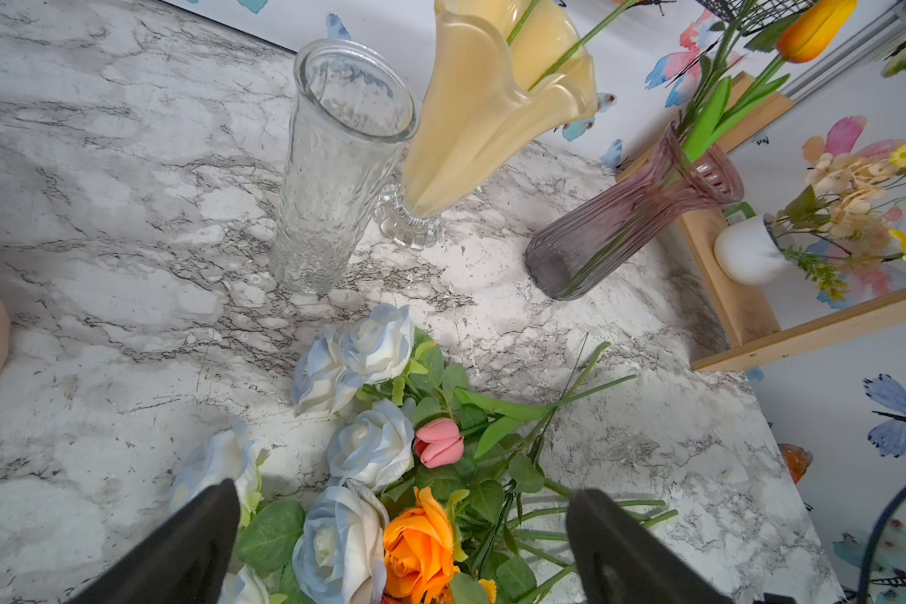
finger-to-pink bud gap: 193 mm.
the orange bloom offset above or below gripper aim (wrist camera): 146 mm down.
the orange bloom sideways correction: 10 mm right.
